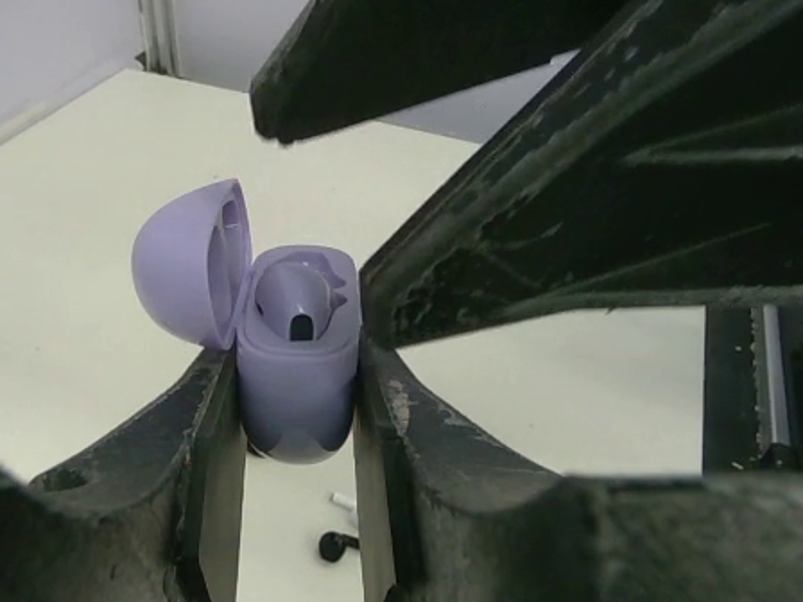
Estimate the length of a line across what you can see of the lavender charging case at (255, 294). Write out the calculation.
Real size ≈ 4.6 cm
Endpoints: (180, 198), (352, 416)
Apparent size = sqrt((352 - 180)^2 + (416 - 198)^2) = 278 px
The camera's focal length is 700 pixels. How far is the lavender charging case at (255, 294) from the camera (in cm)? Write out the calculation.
Distance = focal length * real size / apparent size = 700 * 4.6 / 278 = 11.6 cm
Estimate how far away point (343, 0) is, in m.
0.12
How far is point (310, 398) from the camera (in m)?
0.11
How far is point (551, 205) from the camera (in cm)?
8.1
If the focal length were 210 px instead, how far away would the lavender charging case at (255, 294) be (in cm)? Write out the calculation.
Distance = focal length * real size / apparent size = 210 * 4.6 / 278 = 3.5 cm
